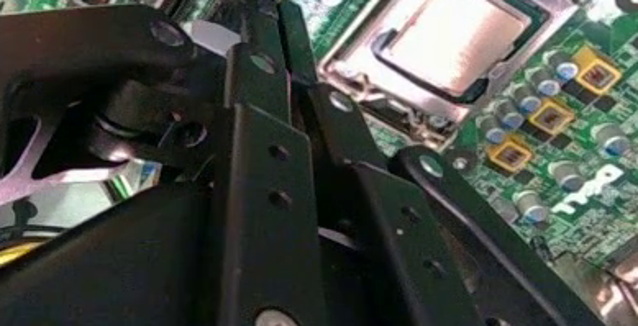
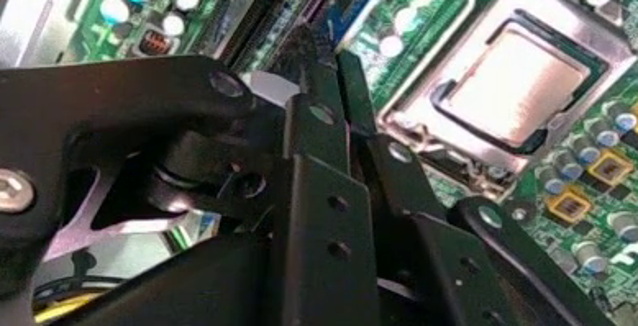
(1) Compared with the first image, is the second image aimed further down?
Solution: No.
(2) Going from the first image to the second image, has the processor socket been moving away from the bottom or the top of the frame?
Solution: The top.
